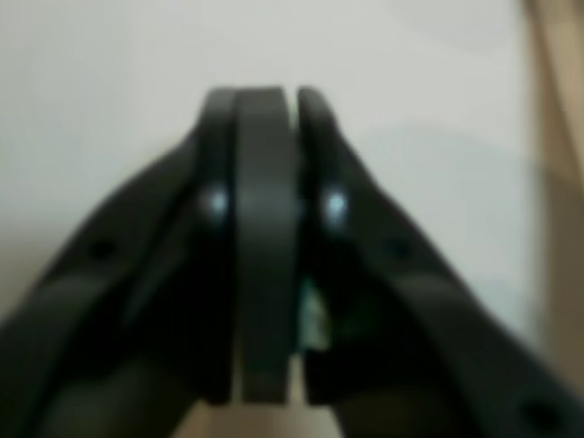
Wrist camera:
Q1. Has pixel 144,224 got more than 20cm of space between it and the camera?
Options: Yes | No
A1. No

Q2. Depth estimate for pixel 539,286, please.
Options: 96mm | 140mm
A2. 140mm

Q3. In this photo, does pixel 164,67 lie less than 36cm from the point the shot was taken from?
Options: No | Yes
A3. Yes

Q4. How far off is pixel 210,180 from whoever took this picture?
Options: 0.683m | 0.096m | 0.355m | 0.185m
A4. 0.096m

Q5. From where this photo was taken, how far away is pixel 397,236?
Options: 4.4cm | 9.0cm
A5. 9.0cm

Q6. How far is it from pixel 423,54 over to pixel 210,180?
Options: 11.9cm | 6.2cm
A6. 6.2cm

